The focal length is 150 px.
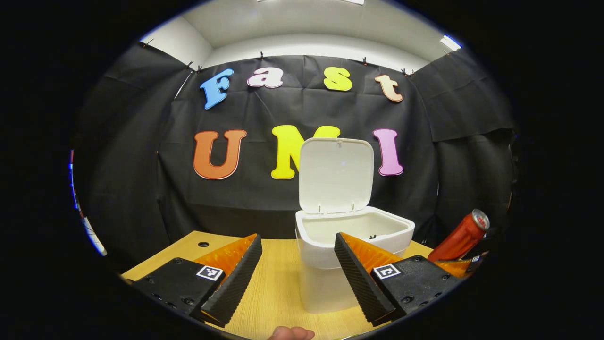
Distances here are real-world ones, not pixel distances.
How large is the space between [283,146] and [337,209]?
18.50 inches

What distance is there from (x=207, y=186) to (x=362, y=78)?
3.976 feet

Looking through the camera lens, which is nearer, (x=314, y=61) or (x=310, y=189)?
(x=310, y=189)

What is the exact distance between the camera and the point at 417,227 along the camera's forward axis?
0.64 metres

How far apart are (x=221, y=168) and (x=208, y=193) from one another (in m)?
0.16

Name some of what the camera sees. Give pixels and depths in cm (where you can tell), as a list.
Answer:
- can [460,236]
- tabletop [276,283]: 32.5 cm

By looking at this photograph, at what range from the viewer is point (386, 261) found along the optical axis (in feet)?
0.26

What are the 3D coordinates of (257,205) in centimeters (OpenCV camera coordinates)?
(-19.4, 16.5, 66.4)

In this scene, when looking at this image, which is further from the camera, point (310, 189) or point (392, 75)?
point (392, 75)

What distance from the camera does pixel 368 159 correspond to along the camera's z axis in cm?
33.4

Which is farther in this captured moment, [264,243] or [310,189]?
[264,243]

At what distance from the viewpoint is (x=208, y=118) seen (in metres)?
0.69

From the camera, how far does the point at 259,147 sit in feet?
2.29

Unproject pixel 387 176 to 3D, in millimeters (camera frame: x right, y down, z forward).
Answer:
(481, 20, 735)

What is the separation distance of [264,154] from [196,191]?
425mm

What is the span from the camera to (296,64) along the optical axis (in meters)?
0.76

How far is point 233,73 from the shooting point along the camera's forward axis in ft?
2.34

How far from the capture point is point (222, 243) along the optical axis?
548 millimetres
